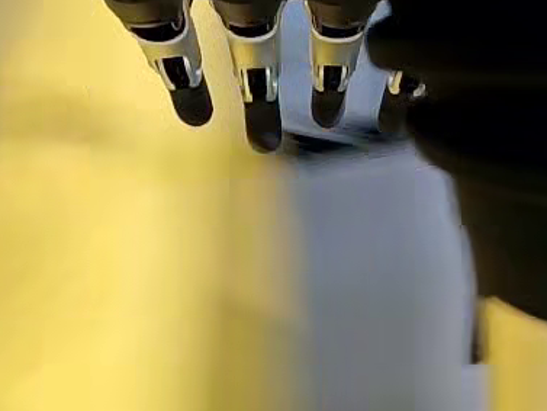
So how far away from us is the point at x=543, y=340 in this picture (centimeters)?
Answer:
I'd estimate 6.2 centimeters.
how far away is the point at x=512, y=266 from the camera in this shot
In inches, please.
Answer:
Depth: 2.5 inches.
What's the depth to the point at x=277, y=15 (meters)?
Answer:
Depth: 0.158 meters.
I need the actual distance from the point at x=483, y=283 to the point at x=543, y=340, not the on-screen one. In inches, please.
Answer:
0.4 inches or so.
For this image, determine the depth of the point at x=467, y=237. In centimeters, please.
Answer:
I'd estimate 7.0 centimeters.
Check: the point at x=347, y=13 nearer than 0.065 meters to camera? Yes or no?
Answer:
No.
